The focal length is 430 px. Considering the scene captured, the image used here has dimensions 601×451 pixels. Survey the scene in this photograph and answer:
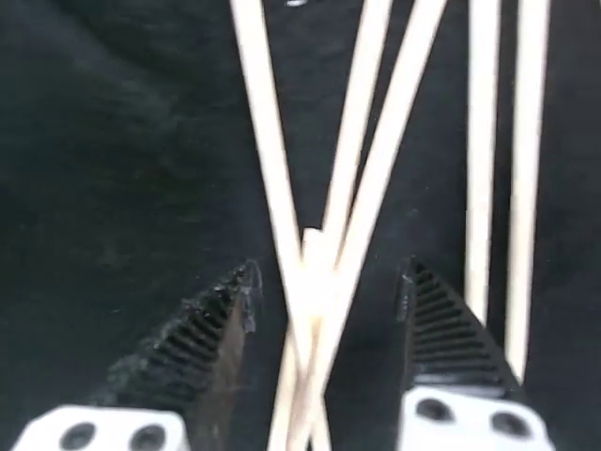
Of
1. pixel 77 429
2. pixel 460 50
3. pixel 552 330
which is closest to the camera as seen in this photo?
pixel 77 429

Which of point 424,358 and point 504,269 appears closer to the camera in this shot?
point 424,358

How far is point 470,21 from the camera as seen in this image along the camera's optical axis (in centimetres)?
11.7

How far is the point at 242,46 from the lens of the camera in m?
0.112

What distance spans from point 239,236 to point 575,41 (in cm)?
11.1

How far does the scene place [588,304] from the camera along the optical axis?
145mm

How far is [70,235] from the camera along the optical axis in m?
0.125

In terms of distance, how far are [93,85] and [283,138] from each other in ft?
0.171

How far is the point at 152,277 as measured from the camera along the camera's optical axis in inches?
5.13

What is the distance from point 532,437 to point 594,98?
10.2 cm

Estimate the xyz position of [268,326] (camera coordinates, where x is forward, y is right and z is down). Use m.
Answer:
(0.138, -0.009, 0.035)

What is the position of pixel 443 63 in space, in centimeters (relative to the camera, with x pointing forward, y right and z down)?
(11.9, 4.1, -4.3)

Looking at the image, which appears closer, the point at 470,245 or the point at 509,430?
the point at 509,430

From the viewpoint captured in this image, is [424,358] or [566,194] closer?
[424,358]

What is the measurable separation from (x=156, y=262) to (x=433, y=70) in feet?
0.321

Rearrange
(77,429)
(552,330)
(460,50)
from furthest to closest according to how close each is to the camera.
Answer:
1. (552,330)
2. (460,50)
3. (77,429)

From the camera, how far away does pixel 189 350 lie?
0.311 feet

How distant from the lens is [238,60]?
4.51 inches

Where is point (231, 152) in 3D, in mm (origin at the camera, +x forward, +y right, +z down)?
(121, -18, -19)

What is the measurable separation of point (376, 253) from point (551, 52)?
7.6 cm

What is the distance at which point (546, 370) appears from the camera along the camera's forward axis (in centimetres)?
15.1

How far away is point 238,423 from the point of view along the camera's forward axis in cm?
14.8

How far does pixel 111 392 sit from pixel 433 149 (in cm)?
10.3
